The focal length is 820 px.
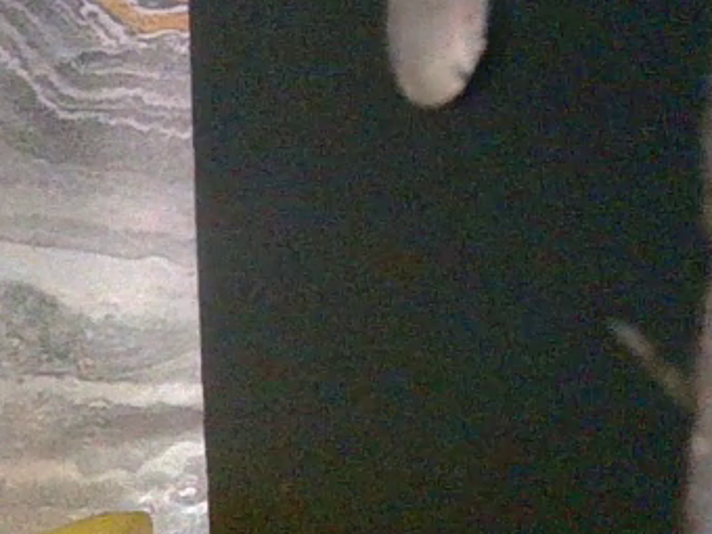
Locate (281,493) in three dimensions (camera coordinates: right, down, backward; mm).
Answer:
(-7, 20, -72)

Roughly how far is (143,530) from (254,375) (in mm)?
27

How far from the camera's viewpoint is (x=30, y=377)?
0.091m

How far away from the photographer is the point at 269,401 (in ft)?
0.235

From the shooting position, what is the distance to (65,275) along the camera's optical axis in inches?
3.57

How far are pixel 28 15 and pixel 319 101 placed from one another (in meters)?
0.043

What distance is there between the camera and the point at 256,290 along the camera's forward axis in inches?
2.81

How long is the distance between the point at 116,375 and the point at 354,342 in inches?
1.90

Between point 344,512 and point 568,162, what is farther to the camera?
point 344,512

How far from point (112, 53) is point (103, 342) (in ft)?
0.109

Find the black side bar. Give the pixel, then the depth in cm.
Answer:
(447, 375), 5.0 cm

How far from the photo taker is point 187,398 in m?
0.102

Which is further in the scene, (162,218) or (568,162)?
(162,218)

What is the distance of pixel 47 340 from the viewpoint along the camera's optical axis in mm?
91

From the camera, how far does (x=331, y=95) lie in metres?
0.056

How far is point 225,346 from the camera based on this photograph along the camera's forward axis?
79 millimetres

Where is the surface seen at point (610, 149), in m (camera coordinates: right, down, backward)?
(0.011, -0.005, -0.038)

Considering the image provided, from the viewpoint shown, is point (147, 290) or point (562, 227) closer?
point (562, 227)
